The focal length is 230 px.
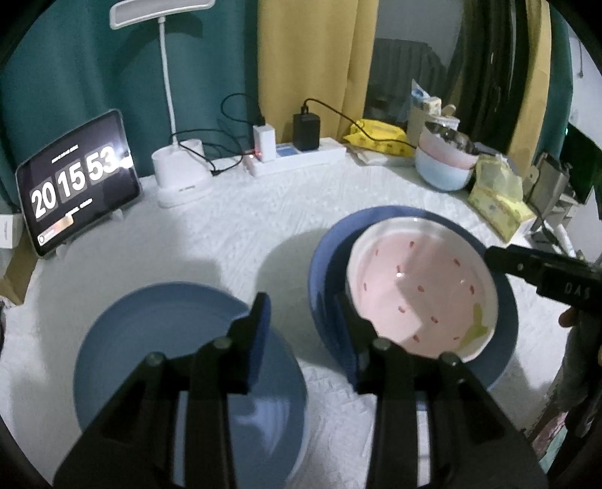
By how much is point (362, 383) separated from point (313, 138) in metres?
0.399

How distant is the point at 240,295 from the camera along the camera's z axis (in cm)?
22.1

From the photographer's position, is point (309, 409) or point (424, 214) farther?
point (424, 214)

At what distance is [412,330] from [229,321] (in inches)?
5.85

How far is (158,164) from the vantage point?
1.016 feet

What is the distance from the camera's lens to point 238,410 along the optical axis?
0.134m

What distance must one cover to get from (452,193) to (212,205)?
425 mm

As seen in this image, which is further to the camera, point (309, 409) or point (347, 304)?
point (309, 409)

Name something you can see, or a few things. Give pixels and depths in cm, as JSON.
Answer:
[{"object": "dark blue plate", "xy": [324, 263], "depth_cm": 15.0}, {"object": "pink bowl", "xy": [418, 290], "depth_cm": 18.5}]

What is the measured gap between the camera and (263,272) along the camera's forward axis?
24.2cm

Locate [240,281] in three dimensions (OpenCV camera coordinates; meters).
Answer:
(-0.061, 0.040, 0.233)

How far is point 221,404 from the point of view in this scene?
5.0 cm

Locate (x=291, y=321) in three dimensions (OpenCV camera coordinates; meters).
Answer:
(-0.007, 0.071, 0.203)

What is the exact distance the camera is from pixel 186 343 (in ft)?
0.548

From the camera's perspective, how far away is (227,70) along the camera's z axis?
1.043 ft

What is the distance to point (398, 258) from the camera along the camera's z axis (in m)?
0.187

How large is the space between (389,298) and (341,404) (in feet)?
0.322

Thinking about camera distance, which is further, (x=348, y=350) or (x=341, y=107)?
(x=341, y=107)
